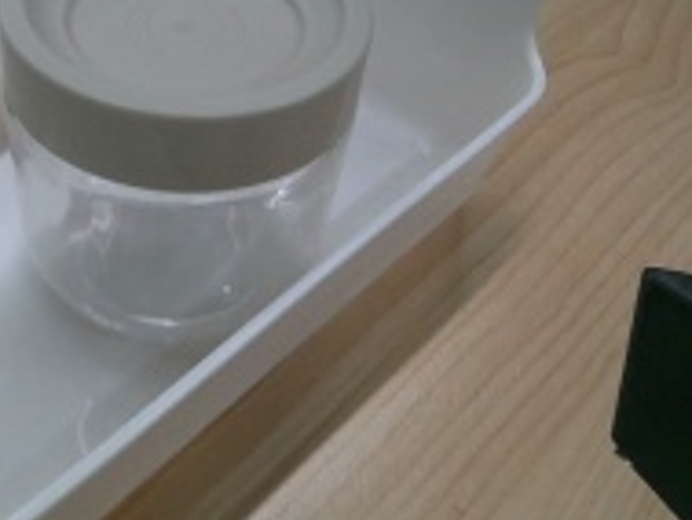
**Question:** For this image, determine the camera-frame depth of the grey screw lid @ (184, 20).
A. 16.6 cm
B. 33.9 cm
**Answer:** A. 16.6 cm

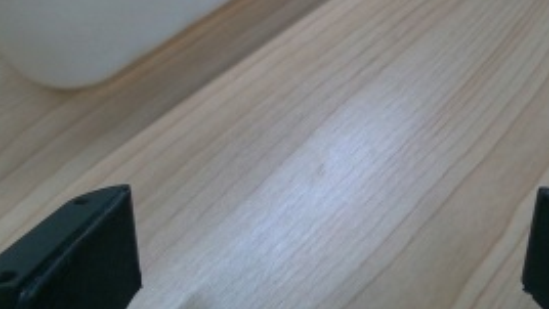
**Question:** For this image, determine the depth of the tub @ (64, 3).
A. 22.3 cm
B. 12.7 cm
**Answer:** B. 12.7 cm

